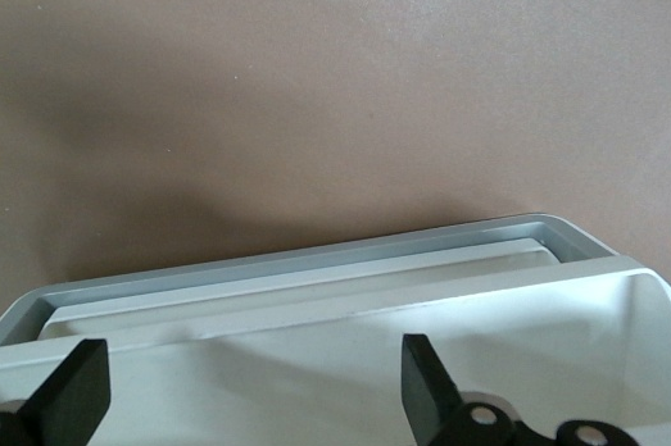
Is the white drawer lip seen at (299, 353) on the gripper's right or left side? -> Right
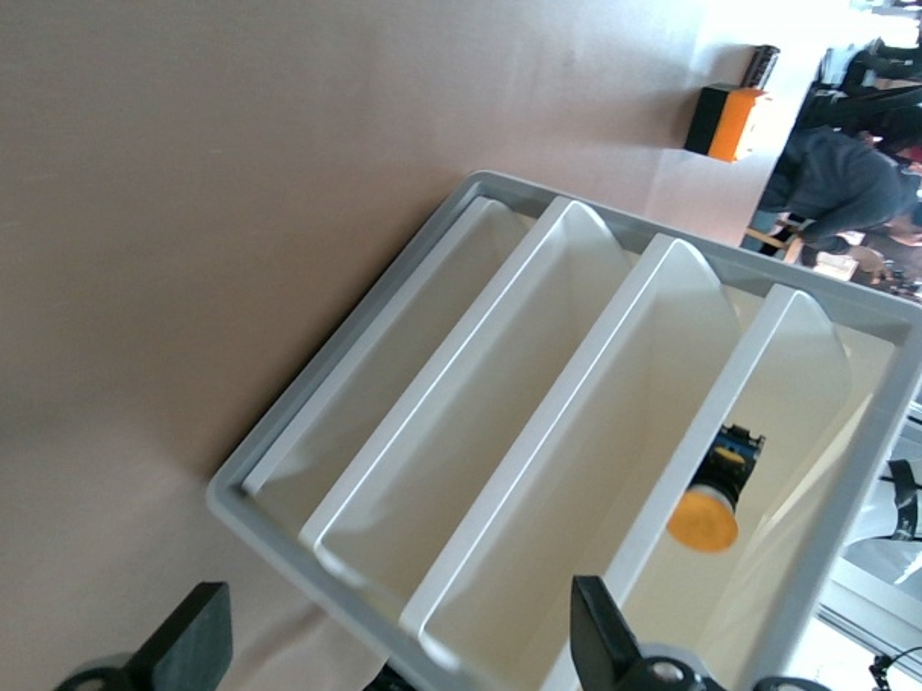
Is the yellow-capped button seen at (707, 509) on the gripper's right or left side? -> Right
